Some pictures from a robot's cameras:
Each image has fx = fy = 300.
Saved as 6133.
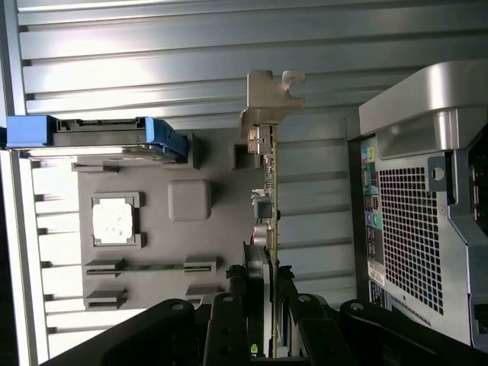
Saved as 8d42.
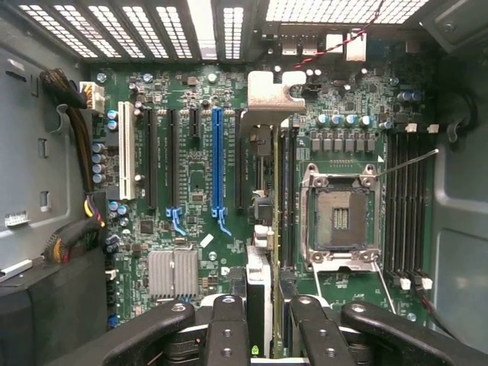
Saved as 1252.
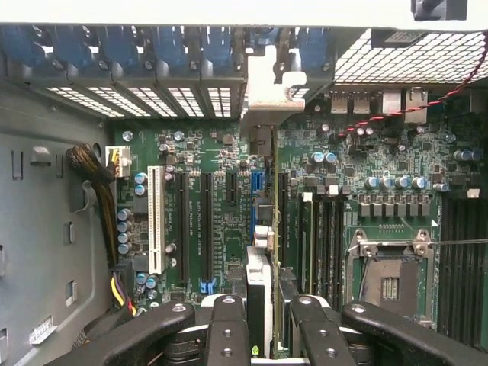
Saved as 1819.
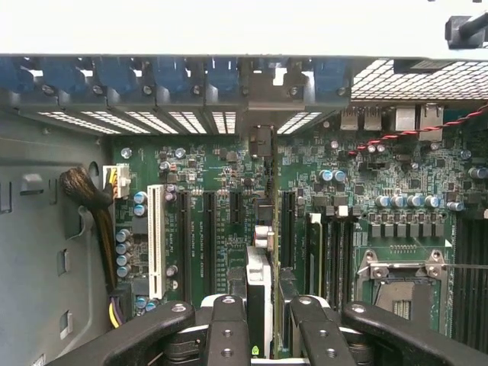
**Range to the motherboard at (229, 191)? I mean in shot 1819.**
Maybe 235 mm.

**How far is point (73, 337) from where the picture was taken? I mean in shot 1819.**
I'd say 188 mm.

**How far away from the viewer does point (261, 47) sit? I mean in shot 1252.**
The camera is 136 mm from point (261, 47).

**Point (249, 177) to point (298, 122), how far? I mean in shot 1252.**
I'd say 61 mm.

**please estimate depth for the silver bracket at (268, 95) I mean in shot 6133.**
The silver bracket at (268, 95) sits about 129 mm away.

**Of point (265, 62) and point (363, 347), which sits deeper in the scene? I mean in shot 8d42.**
Looks like point (265, 62).

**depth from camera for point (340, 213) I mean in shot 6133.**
Looks like 358 mm.

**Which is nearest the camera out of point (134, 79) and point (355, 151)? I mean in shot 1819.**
The nearer one is point (134, 79).

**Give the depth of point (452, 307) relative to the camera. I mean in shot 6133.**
I'd estimate 209 mm.

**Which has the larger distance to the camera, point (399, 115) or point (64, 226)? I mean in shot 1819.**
The more distant is point (399, 115).

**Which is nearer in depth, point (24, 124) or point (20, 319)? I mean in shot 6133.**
Point (24, 124) is closer.

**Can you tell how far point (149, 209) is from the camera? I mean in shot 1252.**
About 233 mm from the camera.

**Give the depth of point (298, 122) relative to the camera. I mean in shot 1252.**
248 mm.

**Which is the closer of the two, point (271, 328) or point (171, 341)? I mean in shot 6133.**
Point (171, 341), it seems.

